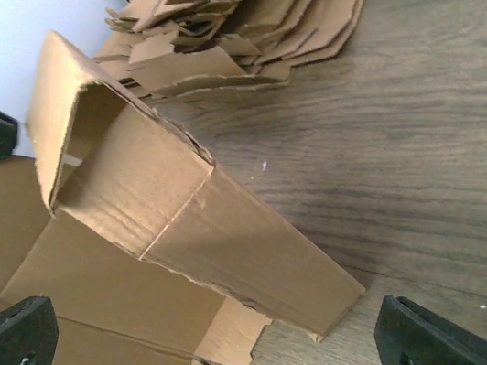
Compute the lateral displacement of the box near (148, 218) from the center of the fingertips.
[A] right by 3cm
[B] left by 3cm
-> B
How far does the TCP still need to travel forward to reach the level of the box near (148, 218)?
[A] 6cm
[B] 3cm
[C] 1cm
[D] 12cm
-> A
